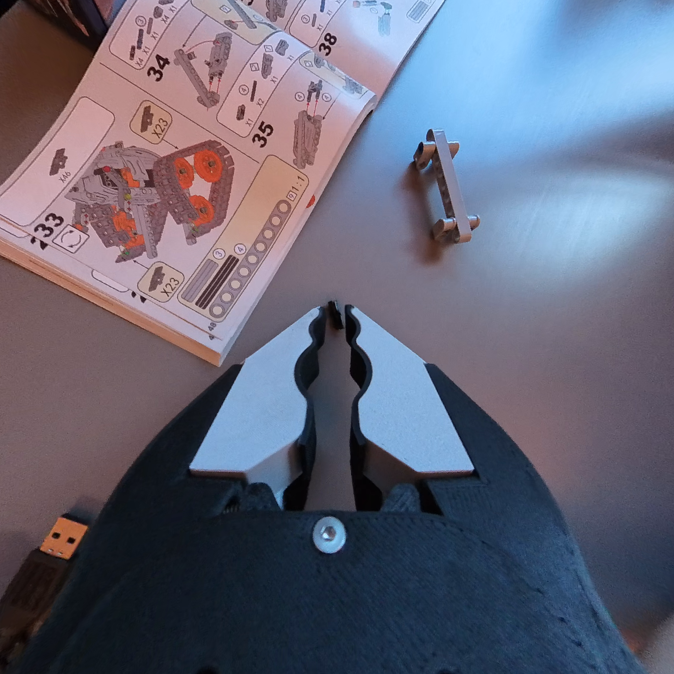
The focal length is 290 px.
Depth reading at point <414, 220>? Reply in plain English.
Roughly 17.4 cm from the viewpoint.
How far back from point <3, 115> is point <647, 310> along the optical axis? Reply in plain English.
5.7 cm more distance.
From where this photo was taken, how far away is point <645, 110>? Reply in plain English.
Roughly 22.6 cm.
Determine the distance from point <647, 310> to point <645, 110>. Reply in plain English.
~16.8 cm
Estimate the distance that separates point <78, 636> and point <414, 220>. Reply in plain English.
Approximately 19.4 cm.
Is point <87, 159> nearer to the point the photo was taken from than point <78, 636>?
no
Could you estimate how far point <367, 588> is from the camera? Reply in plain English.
Depth: 4.4 cm.
